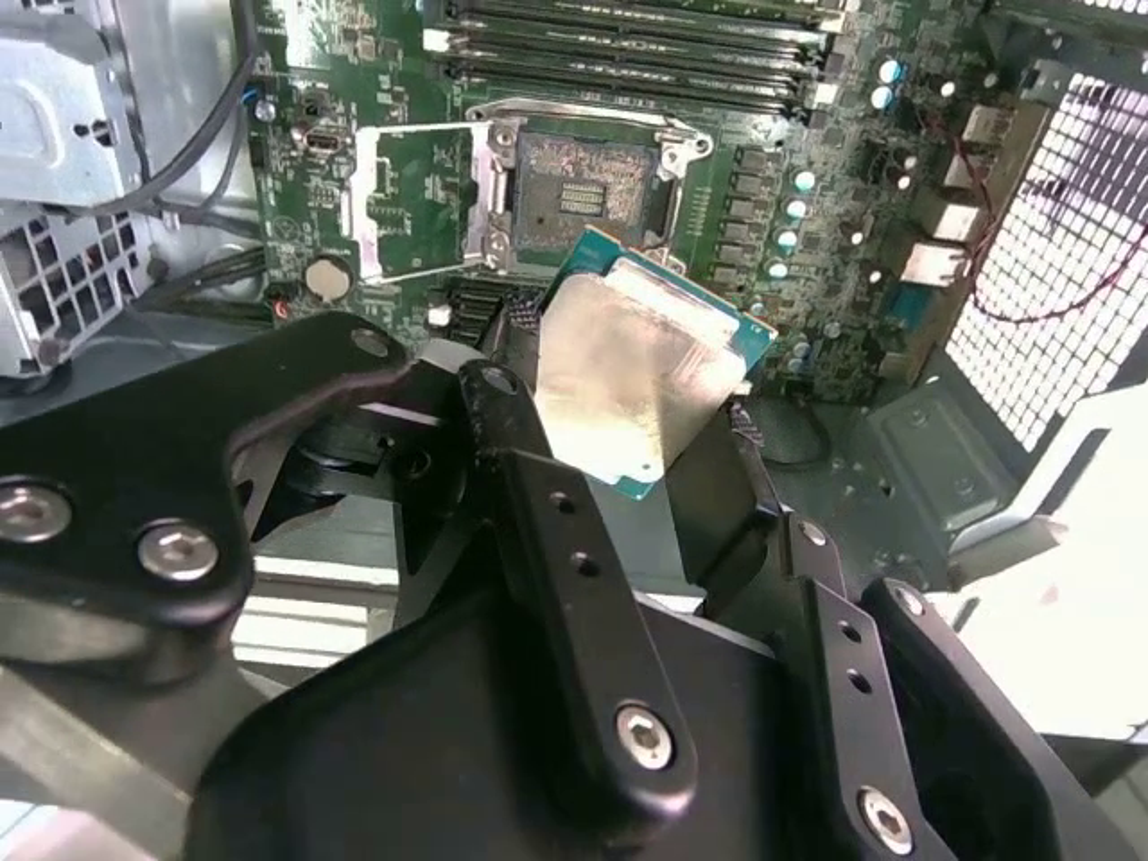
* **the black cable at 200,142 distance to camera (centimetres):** 25.4
